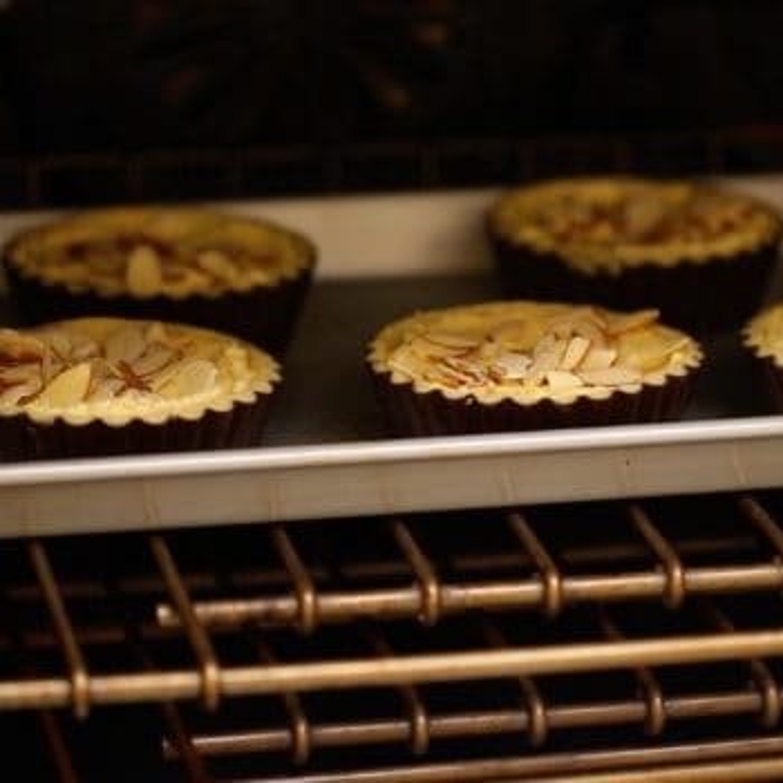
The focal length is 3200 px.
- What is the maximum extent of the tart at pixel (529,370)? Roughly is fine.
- 0.08 metres
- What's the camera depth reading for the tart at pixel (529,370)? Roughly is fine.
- 0.79 metres
